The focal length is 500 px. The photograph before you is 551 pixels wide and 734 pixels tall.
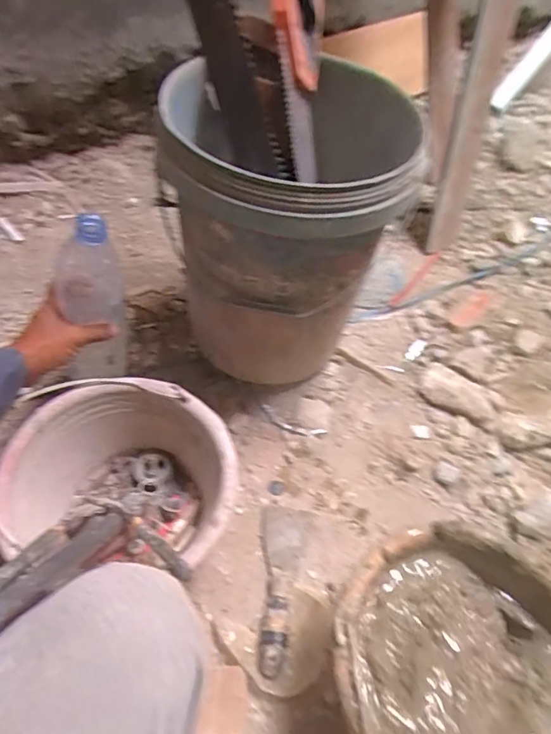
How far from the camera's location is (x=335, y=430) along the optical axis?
787mm

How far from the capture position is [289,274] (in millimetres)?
585

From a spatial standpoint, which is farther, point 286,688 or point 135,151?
point 135,151

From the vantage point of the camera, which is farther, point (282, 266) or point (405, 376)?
point (405, 376)

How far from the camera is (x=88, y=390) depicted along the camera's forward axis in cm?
59.3

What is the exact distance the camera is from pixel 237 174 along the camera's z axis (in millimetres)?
481

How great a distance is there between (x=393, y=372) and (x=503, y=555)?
385 millimetres

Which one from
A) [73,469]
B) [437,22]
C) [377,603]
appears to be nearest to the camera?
[377,603]

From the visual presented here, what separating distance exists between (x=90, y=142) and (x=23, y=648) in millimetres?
1042

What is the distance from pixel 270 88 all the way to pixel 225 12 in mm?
133

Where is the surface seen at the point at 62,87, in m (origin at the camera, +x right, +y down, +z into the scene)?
(-0.412, -0.540, 0.962)

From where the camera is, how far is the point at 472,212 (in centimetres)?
109.7

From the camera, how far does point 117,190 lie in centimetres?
104.6

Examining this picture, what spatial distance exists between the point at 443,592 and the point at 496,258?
762mm

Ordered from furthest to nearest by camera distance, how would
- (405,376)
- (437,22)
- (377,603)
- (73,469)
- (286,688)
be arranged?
1. (437,22)
2. (405,376)
3. (73,469)
4. (286,688)
5. (377,603)

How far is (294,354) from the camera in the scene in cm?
75.4

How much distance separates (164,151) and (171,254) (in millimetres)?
424

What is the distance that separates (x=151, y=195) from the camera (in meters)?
1.038

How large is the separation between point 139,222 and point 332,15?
64.9 centimetres

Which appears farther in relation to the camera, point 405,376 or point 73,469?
point 405,376

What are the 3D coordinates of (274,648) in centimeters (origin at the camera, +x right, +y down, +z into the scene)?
(-0.1, 32.2, 56.8)

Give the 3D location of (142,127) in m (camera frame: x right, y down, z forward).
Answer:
(-0.292, -0.526, 1.091)

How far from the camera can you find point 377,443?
78.3 cm
